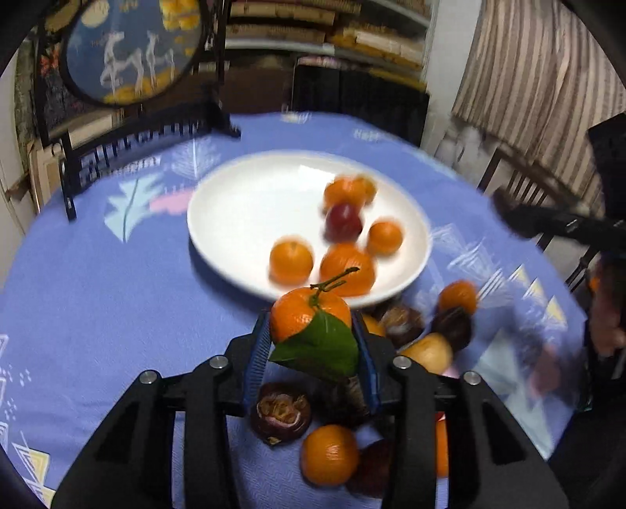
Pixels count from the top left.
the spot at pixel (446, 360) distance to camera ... 0.14 metres
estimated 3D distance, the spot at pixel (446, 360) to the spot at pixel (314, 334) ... 0.11 metres
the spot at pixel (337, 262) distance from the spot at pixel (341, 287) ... 0.02 metres
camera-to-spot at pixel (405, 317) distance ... 0.17 metres
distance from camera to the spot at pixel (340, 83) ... 1.04 metres
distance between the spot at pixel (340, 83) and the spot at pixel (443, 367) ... 1.35 metres
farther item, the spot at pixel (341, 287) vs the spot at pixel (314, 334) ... the spot at pixel (341, 287)
